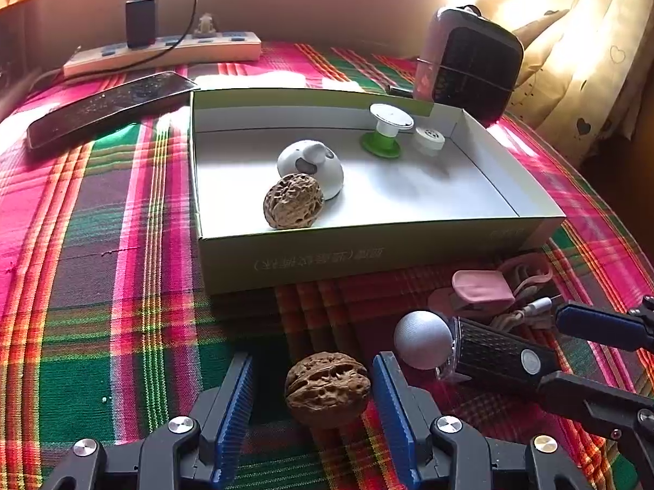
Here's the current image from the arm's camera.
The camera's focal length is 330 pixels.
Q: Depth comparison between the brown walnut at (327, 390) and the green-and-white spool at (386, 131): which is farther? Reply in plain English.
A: Between the brown walnut at (327, 390) and the green-and-white spool at (386, 131), the object deeper in the scene is the green-and-white spool.
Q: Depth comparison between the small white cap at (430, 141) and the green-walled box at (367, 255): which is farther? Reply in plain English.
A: Between the small white cap at (430, 141) and the green-walled box at (367, 255), the object deeper in the scene is the small white cap.
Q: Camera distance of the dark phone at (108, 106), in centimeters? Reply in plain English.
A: From where the picture was taken, the dark phone at (108, 106) is about 21.4 centimeters away.
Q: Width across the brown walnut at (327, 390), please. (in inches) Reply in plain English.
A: In reality, the brown walnut at (327, 390) is 1.1 inches wide.
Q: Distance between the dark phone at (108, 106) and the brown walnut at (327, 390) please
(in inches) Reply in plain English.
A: The segment joining the dark phone at (108, 106) and the brown walnut at (327, 390) has a length of 10.8 inches.
